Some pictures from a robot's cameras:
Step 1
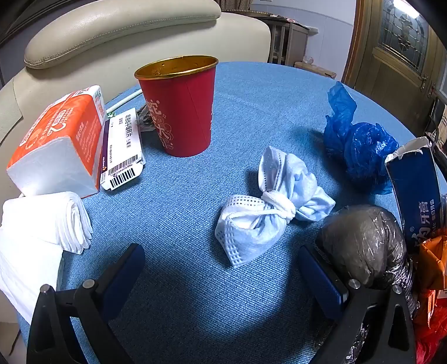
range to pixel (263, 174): 12.8 centimeters
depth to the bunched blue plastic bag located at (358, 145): 12.6 centimeters
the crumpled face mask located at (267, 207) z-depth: 10.6 centimeters
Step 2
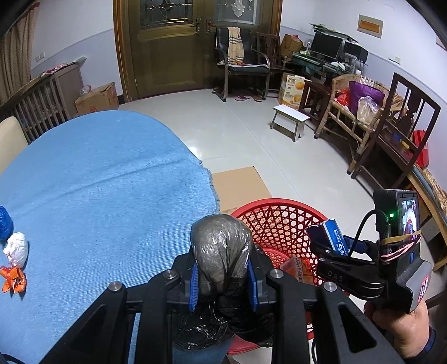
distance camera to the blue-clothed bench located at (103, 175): 26.7 centimeters
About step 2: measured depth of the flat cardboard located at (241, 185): 49.0 centimeters
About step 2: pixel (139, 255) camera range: 17.9 centimeters
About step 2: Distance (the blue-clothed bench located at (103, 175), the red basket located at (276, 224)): 33.6 centimeters
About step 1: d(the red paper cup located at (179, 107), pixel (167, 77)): 2.8 centimeters
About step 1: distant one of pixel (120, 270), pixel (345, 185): pixel (345, 185)
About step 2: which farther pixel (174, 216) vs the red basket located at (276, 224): the red basket located at (276, 224)
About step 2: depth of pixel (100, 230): 19.6 centimeters
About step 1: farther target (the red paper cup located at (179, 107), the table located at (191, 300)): the red paper cup
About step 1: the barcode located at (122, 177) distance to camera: 13.3 centimeters
